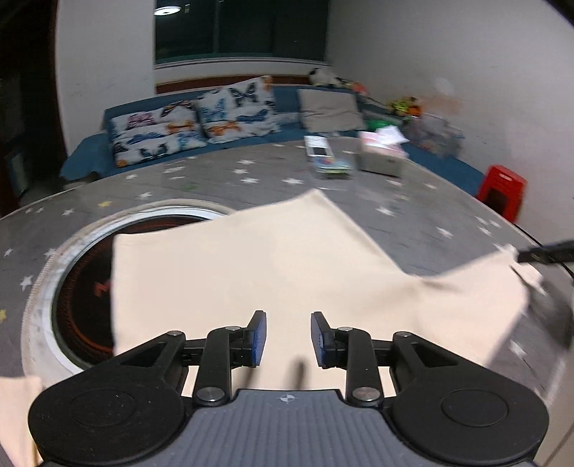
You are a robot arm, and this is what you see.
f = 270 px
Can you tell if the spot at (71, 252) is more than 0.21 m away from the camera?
yes

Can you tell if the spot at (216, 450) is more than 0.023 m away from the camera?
yes

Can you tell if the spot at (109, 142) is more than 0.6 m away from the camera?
yes

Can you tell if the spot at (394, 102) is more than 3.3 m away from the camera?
no

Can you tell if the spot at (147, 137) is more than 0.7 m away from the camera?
yes

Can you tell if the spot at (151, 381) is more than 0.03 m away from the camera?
yes

